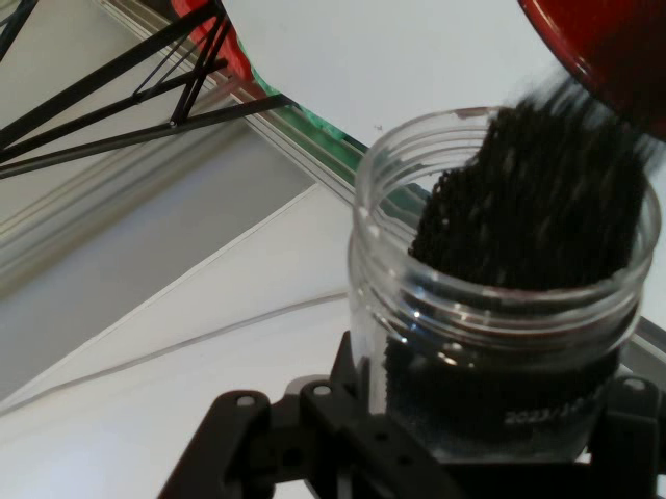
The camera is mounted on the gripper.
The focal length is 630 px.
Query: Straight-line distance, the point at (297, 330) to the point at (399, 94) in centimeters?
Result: Around 36.1cm.
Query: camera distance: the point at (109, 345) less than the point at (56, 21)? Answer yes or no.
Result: yes
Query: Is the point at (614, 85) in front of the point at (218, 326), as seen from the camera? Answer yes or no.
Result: yes
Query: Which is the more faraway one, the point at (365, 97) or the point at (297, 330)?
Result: The more distant is the point at (297, 330).
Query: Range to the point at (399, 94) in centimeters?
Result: Roughly 48.7cm from the viewpoint.
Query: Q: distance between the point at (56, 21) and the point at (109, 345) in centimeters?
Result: I'd say 112.1cm.
